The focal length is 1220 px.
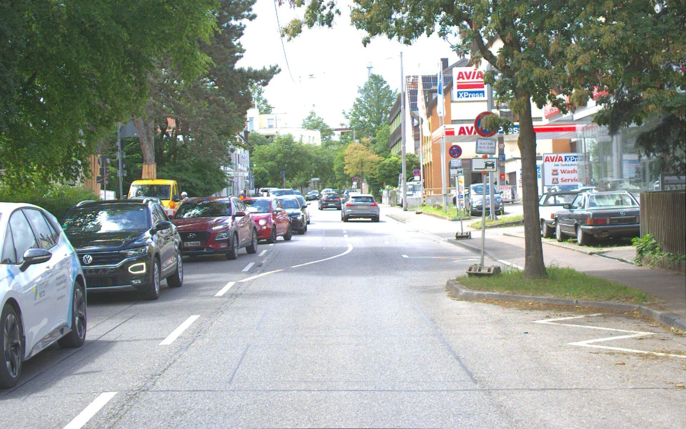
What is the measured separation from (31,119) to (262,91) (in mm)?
17343

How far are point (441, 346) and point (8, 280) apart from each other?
4.34 metres

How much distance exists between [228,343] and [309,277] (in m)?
9.64

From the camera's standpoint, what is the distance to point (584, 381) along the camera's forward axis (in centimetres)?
989

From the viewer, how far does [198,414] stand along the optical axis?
8.23 metres

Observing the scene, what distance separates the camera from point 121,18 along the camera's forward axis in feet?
105

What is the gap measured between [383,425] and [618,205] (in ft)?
74.1

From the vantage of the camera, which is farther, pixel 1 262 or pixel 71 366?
pixel 71 366

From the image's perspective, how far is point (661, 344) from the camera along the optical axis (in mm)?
12360

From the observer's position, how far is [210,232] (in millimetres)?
29313

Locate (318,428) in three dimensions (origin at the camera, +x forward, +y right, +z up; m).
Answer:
(7.81, -0.14, -1.38)

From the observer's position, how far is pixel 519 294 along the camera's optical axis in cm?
1656

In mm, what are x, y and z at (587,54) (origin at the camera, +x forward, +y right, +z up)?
(15529, 3131, 1965)

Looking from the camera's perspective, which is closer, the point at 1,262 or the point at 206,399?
the point at 206,399

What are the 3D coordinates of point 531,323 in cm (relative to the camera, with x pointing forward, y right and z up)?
(1422, 222, -131)

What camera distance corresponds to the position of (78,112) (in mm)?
34621

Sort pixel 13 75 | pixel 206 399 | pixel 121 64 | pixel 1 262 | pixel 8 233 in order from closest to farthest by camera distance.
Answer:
pixel 206 399, pixel 1 262, pixel 8 233, pixel 13 75, pixel 121 64

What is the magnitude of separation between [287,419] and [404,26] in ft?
47.2

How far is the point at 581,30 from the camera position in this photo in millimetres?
16655

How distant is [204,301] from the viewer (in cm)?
1708

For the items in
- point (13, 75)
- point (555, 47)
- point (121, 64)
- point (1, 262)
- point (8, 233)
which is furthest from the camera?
point (121, 64)

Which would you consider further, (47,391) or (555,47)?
(555,47)

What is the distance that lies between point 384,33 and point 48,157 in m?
22.4
